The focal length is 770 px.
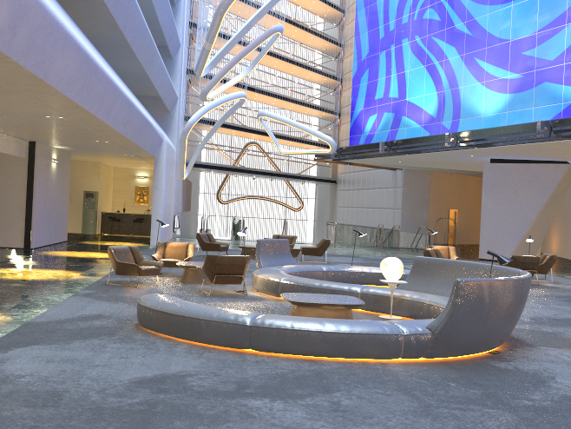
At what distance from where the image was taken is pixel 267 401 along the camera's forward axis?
6.77 meters

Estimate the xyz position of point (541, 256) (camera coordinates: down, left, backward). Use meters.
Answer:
(1.21, -7.38, -22.90)

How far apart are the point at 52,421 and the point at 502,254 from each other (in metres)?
27.6

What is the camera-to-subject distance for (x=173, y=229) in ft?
122

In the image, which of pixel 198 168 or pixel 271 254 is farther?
pixel 198 168

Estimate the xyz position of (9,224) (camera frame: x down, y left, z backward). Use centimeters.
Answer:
(32, 877, -2393)

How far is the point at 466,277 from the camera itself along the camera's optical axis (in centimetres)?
1254

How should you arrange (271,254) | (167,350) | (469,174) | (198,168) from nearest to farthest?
(167,350) < (271,254) < (198,168) < (469,174)

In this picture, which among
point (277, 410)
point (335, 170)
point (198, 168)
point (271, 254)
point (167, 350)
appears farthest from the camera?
point (335, 170)

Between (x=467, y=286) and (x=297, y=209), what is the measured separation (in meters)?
50.2

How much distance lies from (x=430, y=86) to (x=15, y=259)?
64.7ft

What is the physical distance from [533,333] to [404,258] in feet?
59.0

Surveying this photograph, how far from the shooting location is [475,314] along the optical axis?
30.3 feet

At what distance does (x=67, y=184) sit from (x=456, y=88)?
51.8 ft

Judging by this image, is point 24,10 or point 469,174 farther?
point 469,174

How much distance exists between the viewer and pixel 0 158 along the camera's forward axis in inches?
940

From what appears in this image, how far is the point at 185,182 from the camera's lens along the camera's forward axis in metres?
45.6

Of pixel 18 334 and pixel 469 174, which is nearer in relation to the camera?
pixel 18 334

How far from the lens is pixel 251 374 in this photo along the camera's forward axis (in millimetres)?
7803

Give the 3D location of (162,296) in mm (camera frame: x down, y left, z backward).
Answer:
(1108, 1659, -10309)

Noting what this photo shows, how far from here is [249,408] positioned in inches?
256

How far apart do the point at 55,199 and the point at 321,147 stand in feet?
104

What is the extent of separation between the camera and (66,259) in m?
20.9
